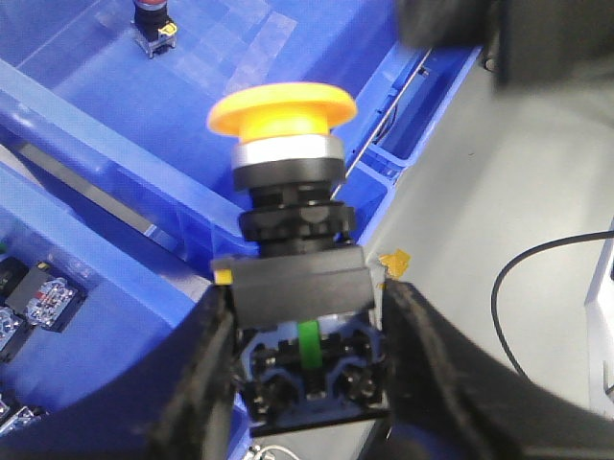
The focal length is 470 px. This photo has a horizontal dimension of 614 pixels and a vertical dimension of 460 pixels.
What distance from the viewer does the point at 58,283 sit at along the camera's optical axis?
34.5 centimetres

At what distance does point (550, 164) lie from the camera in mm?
1381

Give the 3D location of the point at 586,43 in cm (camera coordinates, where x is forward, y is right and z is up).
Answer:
(19.1, 11.1, 6.7)

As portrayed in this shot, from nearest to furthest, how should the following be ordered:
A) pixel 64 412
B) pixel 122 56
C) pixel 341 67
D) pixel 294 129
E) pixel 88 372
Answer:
1. pixel 64 412
2. pixel 294 129
3. pixel 88 372
4. pixel 122 56
5. pixel 341 67

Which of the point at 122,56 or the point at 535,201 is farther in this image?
the point at 535,201

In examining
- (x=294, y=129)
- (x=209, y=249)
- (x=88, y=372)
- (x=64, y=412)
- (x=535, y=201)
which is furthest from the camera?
(x=535, y=201)

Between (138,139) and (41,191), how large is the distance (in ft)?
0.653

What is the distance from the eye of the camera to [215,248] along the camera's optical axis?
309 millimetres

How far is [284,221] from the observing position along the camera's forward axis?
113mm

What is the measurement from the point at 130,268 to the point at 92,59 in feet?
1.003

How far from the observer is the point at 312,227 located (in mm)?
113

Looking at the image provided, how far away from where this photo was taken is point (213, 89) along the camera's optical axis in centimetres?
48.7

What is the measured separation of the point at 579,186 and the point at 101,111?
1.322m

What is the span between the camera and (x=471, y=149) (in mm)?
1381

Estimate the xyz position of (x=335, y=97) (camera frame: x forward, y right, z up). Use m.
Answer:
(0.116, 0.007, 0.028)

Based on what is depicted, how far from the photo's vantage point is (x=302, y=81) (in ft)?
1.656

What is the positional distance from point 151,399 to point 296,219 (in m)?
0.056

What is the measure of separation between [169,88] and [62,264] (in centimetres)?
21.2

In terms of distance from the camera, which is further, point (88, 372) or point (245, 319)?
point (88, 372)

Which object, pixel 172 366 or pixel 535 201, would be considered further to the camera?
pixel 535 201

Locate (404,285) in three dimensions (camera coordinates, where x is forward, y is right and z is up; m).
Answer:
(0.112, 0.023, -0.018)

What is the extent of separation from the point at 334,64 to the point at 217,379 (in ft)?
1.556

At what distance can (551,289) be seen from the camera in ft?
3.981
